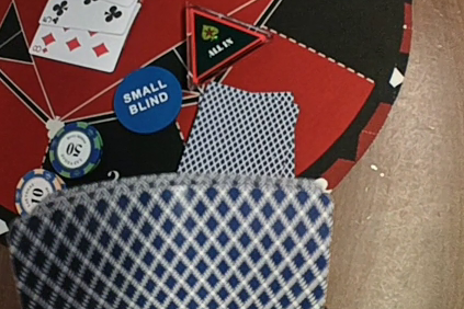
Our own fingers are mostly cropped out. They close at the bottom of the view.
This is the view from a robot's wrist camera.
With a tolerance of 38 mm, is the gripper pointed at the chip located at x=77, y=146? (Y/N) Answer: N
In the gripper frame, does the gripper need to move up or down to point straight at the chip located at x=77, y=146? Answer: Down
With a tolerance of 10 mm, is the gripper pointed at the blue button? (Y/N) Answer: N
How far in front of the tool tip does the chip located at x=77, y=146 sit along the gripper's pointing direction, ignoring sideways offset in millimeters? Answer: About 151 mm
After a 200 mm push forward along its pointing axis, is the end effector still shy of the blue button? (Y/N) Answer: N
